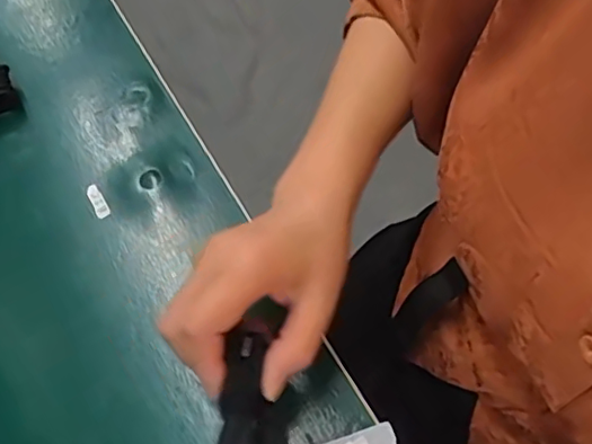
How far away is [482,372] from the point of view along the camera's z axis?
1.228 feet

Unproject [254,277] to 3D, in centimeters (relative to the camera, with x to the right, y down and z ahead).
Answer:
(-2.1, 2.8, 32.4)

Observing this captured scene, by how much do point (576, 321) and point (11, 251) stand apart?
36.7 centimetres

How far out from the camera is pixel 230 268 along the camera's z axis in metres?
0.324

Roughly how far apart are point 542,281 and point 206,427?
0.216m

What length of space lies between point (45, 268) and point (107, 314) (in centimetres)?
6.0

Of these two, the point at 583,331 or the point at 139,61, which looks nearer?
the point at 583,331

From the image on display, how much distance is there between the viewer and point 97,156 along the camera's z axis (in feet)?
1.546

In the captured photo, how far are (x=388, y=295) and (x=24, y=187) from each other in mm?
282

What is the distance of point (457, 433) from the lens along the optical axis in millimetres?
501

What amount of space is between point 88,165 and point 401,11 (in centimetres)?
24.4

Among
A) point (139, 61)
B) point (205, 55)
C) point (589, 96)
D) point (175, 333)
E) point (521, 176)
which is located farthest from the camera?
point (205, 55)

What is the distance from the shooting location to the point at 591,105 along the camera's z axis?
25.1 centimetres

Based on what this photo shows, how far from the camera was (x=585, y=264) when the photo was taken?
9.94 inches

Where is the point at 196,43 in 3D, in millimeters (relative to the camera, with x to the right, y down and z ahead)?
(-234, -421, 1526)

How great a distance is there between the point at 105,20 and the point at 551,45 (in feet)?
1.259

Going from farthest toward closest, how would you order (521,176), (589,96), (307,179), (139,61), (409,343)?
1. (139,61)
2. (409,343)
3. (307,179)
4. (521,176)
5. (589,96)

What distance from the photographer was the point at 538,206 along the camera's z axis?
27.2cm

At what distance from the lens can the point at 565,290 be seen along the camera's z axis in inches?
10.30

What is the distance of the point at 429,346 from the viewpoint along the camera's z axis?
44.1 cm

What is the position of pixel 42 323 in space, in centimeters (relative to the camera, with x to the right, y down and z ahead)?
(-16.8, 6.8, 42.7)

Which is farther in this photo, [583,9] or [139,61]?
[139,61]

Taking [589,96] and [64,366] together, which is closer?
[589,96]
